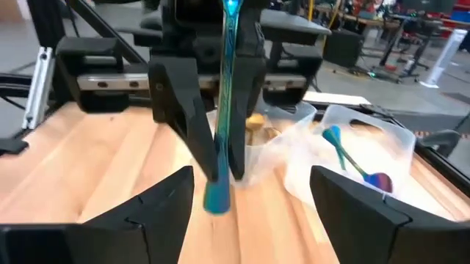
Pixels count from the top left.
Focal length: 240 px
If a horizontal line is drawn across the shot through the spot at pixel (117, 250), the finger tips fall above it.
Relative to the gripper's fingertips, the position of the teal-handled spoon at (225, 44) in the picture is higher.
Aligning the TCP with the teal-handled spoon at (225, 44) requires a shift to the left.
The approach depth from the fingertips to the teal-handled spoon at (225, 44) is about 5.5 cm.
